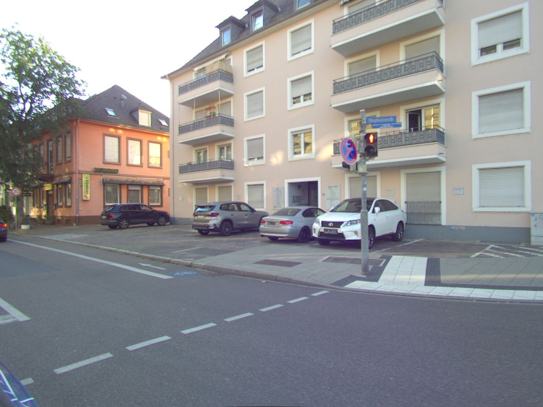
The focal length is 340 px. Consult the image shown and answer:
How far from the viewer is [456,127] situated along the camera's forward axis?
13085mm

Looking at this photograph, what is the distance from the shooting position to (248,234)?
1685 centimetres

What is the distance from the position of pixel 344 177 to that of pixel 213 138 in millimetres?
9423

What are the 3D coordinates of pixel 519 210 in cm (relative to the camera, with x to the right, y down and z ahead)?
(855, 23, 1178)

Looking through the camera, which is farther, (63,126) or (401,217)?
(63,126)

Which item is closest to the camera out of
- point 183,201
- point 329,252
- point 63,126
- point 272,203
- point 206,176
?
point 329,252

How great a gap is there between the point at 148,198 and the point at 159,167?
3172 millimetres

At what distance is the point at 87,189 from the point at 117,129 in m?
5.68

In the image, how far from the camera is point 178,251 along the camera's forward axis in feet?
39.2

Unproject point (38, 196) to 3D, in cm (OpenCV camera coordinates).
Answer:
(-2225, -61, 3212)

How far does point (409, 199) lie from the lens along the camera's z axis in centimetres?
1437

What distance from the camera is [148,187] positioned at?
31212 millimetres

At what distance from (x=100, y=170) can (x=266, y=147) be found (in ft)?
53.0

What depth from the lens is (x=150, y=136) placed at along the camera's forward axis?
103ft

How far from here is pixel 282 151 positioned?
61.4ft

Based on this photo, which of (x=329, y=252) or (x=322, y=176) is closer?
(x=329, y=252)

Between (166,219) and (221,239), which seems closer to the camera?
(221,239)

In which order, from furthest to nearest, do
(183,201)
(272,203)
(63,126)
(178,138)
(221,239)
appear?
(63,126)
(183,201)
(178,138)
(272,203)
(221,239)

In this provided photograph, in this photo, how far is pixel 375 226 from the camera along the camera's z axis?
37.0ft

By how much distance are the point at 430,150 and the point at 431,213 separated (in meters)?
2.65

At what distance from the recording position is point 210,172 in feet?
68.5

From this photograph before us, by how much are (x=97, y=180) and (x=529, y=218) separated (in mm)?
28250

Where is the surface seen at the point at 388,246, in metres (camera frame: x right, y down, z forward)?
(4.01, 1.45, 11.65)
